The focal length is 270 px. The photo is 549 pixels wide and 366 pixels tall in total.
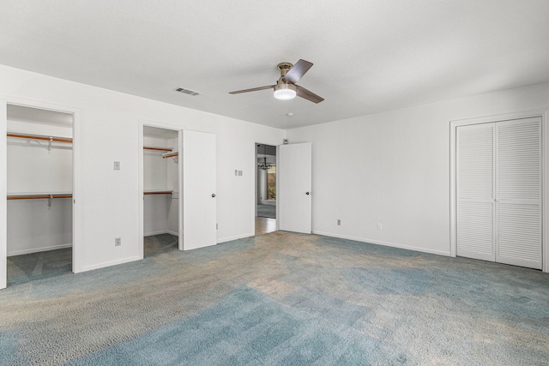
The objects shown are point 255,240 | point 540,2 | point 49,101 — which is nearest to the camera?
point 540,2

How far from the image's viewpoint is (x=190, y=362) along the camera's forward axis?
1814mm

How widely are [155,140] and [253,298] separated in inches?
188

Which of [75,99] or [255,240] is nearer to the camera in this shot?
[75,99]

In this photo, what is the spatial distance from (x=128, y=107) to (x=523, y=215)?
579cm

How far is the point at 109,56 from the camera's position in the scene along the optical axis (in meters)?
2.79

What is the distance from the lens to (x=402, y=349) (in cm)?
195

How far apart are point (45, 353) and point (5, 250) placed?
1.86 meters

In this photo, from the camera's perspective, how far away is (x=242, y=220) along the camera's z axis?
5.72 metres

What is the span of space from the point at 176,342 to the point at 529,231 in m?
4.58

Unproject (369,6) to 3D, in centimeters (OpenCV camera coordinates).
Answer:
(69, -128, 198)

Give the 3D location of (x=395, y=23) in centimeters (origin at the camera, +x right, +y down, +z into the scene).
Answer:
(98, -128, 221)

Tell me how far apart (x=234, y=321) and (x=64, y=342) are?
125cm

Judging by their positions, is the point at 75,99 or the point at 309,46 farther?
the point at 75,99

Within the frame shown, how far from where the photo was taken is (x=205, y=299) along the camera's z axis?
2.75 meters

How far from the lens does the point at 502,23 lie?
222cm

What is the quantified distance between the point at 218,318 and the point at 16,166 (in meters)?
4.68

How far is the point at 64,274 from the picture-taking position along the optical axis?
3.47 m

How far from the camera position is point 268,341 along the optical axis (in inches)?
80.4

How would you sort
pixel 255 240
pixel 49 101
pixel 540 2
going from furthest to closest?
pixel 255 240 → pixel 49 101 → pixel 540 2

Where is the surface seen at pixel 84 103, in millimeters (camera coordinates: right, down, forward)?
(-2504, -1051, 3611)

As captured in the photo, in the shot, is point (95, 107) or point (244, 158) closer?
point (95, 107)

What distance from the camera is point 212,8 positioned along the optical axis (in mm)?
2014
